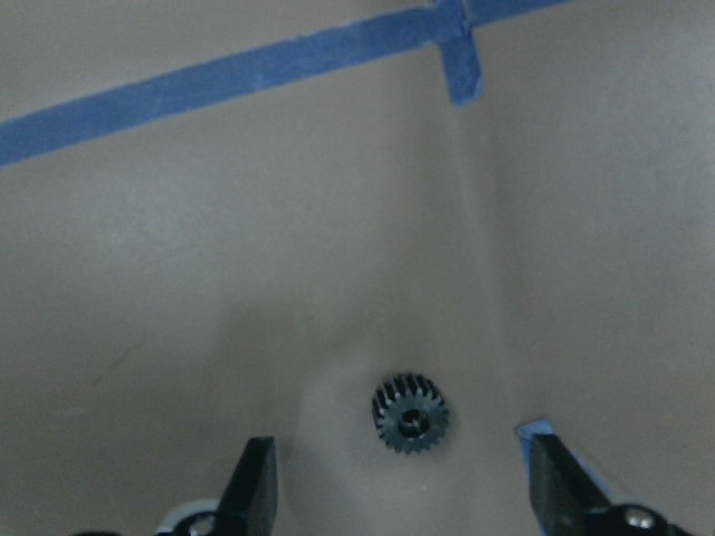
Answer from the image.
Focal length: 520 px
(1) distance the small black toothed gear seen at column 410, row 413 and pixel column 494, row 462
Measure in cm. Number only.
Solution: 4
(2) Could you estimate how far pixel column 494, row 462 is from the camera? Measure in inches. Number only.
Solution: 7
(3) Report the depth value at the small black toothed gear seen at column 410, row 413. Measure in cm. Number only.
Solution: 16
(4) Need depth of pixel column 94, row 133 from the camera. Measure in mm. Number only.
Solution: 132
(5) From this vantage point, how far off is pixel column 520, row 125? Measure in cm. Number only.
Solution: 15
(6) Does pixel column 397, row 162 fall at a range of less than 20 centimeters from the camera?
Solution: yes
